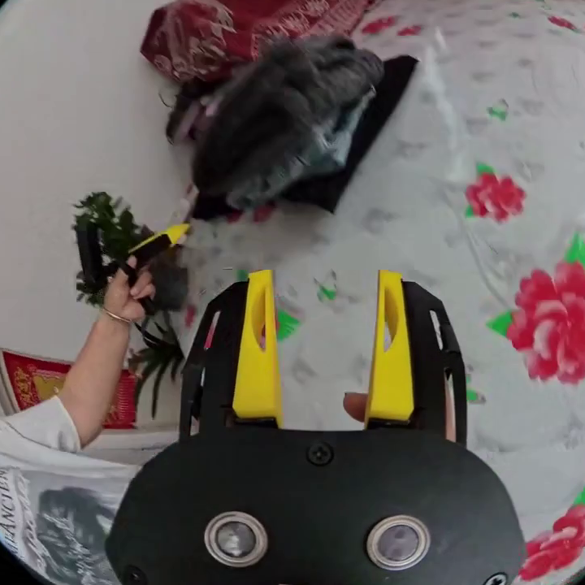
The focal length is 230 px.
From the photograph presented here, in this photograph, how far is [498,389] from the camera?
16.0 centimetres

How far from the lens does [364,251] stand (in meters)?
0.31

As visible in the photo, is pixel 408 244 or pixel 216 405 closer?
pixel 216 405

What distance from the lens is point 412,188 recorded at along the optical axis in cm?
26.8

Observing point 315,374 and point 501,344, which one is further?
point 315,374

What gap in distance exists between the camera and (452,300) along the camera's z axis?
0.21m

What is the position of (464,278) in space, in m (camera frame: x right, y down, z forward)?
(0.190, -0.013, 0.208)

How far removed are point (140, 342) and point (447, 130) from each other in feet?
4.75

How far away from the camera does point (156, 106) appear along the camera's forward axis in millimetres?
665

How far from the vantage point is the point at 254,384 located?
0.228 ft

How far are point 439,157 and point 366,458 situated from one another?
35.5cm

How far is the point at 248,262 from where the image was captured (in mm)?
518

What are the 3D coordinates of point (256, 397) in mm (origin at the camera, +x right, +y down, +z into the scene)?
(-12, 32, 66)

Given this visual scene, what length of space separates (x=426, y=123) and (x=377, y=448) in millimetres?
417

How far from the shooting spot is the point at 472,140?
8.08 inches

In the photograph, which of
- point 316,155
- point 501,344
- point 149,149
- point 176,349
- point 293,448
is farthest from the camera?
point 176,349

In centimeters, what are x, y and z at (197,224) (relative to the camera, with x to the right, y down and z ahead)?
(-38.3, -26.5, 85.0)

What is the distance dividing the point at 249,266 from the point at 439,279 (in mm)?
388

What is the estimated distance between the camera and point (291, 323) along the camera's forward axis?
0.39m

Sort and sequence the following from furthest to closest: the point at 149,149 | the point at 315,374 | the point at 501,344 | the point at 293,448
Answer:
the point at 149,149 > the point at 315,374 > the point at 501,344 > the point at 293,448

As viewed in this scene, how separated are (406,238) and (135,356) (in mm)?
1332

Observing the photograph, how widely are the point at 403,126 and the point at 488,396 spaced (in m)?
0.41

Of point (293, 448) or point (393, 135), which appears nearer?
point (293, 448)
